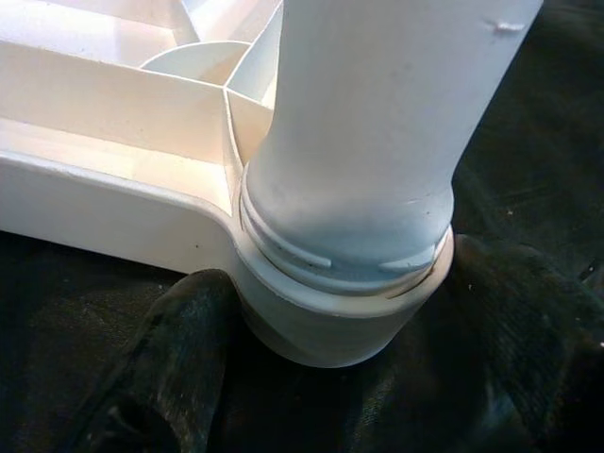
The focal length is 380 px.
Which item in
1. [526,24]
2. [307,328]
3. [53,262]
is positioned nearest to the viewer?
[526,24]

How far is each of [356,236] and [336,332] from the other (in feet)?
0.072

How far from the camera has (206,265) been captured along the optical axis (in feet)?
0.312

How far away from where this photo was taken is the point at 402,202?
0.063m

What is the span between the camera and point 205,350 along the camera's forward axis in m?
0.071

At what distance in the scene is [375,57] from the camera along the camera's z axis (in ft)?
0.167

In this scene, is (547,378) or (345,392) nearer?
(547,378)

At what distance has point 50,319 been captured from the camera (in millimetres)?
98

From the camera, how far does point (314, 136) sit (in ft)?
0.195

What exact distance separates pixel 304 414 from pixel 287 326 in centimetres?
2.8

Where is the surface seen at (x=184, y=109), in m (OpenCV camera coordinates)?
(-0.038, -0.037, 0.126)

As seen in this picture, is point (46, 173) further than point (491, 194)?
No

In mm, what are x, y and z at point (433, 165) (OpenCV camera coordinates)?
(21, -9, 60)

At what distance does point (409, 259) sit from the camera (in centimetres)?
6.9

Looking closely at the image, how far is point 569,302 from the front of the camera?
62mm

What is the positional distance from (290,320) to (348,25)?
5.3 cm

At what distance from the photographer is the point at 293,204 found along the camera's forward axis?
6.4 cm

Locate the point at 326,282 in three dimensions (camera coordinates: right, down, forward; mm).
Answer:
(4, 11, 69)

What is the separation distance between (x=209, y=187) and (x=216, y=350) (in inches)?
2.66

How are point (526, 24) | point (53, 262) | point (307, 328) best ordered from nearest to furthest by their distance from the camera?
point (526, 24)
point (307, 328)
point (53, 262)

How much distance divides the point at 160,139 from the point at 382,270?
0.326 feet

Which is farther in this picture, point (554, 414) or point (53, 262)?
point (53, 262)

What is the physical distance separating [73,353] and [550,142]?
19.0 centimetres
